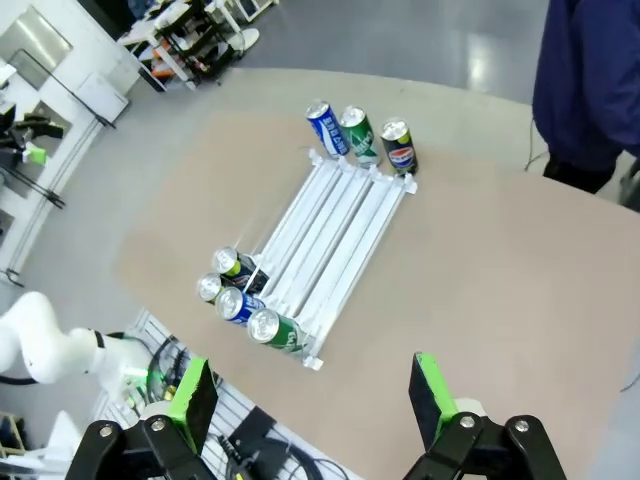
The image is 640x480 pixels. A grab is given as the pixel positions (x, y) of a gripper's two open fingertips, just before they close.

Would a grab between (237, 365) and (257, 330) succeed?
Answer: No

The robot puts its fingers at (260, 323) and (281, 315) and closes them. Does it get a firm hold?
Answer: No

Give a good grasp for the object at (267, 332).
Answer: [[274, 355], [285, 307]]

